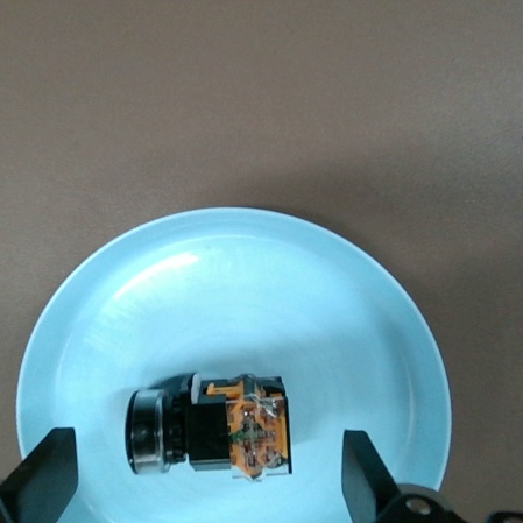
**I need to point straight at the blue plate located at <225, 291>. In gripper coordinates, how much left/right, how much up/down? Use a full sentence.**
The gripper should go 0.005 metres to the right and 0.056 metres up.

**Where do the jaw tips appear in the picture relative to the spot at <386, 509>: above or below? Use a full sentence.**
The jaw tips appear above the spot at <386, 509> in the picture.

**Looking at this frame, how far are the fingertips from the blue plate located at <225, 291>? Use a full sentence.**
The blue plate located at <225, 291> sits 0.068 metres from the gripper's fingertips.

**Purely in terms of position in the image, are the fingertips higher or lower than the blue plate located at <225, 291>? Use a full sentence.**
In the image, the fingertips appear lower than the blue plate located at <225, 291>.

